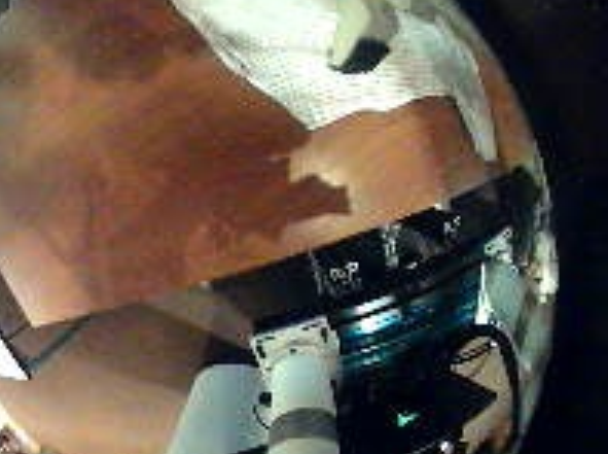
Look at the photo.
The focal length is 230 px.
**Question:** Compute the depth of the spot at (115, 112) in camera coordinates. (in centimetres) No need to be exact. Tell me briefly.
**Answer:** It's about 21 cm away.

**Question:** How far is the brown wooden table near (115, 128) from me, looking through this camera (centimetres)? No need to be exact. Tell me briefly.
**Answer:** About 21 cm.

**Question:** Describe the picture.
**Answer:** A wide-angle view shows a brown surface with a white cloth on it, beside dark equipment with pale cylindrical robot-like parts and a small green light.

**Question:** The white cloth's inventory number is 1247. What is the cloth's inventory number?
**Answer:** 1247

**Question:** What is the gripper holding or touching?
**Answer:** It's unclear; possibly the white cloth

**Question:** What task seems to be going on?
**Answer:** A robot seems to be handling or working near a white cloth on a brown surface, though the exact task is unclear.

